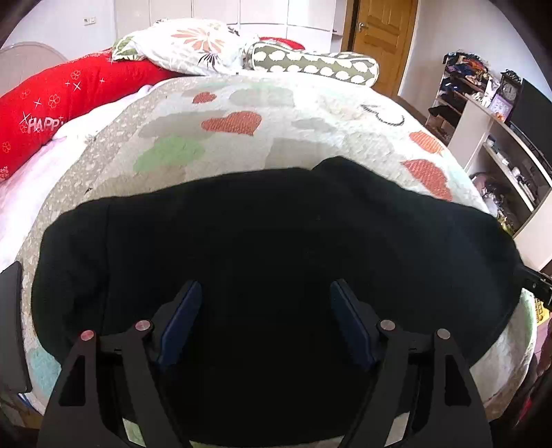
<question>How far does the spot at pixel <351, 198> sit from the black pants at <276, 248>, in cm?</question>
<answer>about 7.9 cm</answer>
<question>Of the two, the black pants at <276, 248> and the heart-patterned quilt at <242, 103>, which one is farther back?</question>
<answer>the heart-patterned quilt</answer>
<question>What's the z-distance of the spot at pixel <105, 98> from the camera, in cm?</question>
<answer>about 40.3 cm</answer>
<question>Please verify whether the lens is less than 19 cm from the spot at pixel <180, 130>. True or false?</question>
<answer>false</answer>
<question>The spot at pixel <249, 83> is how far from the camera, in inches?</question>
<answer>about 16.3 in</answer>
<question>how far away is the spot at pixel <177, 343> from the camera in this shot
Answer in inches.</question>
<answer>about 2.8 in</answer>
